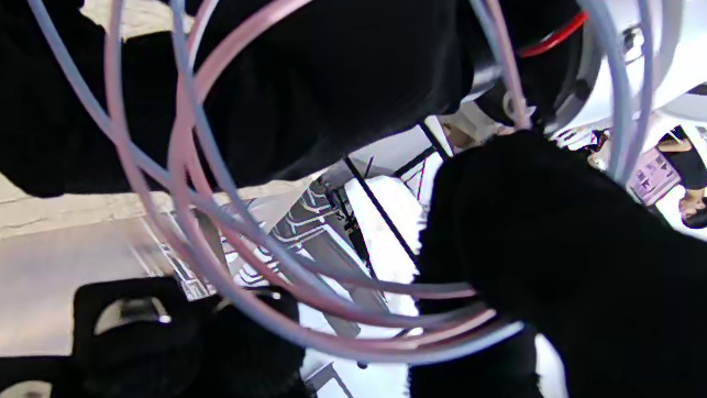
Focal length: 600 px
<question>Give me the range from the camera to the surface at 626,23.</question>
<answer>18.7 centimetres</answer>
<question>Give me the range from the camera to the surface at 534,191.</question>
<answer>8.5 centimetres</answer>
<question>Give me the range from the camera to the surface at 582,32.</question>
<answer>18.5 centimetres</answer>
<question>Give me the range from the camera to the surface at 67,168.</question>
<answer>13.0 centimetres</answer>
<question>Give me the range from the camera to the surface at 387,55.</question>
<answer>15.7 centimetres</answer>
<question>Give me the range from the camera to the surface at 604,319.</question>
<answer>6.9 centimetres</answer>
